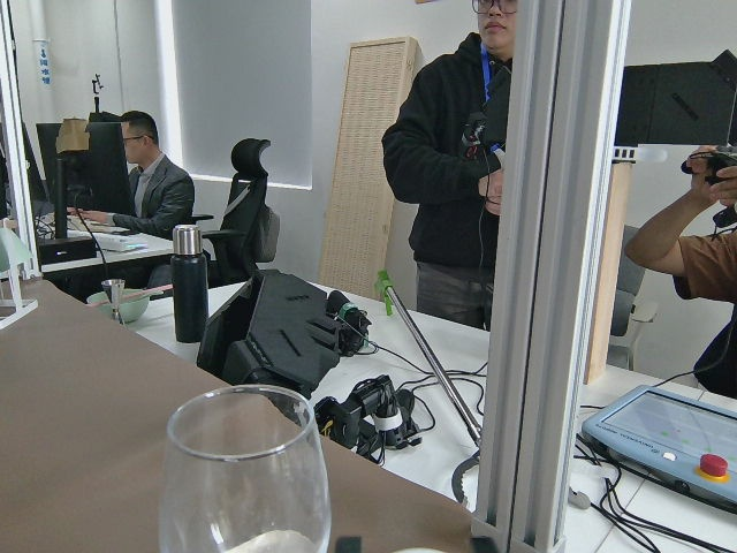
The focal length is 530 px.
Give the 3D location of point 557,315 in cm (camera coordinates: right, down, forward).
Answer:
(12.7, 2.7, 36.0)

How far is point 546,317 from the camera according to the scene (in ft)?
1.182

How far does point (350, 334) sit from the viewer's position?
1.076 metres

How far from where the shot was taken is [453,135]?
1312mm

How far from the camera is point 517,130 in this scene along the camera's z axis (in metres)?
0.351

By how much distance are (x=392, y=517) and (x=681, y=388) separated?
71.5cm

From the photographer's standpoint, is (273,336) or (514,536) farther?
(273,336)

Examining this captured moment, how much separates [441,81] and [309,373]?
2.815ft

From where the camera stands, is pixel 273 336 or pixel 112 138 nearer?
pixel 273 336

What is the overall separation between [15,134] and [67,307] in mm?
408

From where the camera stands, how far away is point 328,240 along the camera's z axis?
3.002 meters

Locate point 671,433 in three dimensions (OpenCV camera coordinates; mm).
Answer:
(435, 229, 766)

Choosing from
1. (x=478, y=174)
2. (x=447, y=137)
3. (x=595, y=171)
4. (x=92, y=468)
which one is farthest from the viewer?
(x=447, y=137)

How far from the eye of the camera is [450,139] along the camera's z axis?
1316mm

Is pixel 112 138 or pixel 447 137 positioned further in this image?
pixel 112 138

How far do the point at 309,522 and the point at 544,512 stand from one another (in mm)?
232

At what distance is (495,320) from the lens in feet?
1.270

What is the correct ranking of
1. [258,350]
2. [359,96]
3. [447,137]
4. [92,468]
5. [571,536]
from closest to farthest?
[92,468], [571,536], [258,350], [447,137], [359,96]

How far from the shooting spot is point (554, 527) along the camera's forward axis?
38.9cm

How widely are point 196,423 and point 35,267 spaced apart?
1.179 meters

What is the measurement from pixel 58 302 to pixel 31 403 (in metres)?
0.455

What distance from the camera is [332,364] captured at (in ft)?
2.754

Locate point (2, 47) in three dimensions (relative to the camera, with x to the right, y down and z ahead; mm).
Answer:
(-739, -457, 1065)
